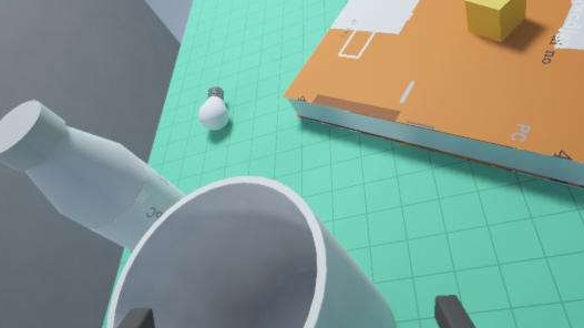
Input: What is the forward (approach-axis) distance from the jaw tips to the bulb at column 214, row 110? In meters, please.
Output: 0.211 meters
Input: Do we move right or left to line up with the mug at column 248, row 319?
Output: left
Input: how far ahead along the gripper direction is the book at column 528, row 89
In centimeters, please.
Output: 10.7 centimeters
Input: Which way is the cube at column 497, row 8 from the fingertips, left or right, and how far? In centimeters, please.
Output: 11.5 centimeters right
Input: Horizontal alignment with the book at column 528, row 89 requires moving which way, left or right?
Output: right
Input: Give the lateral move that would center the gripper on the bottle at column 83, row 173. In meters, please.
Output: 0.101 meters left
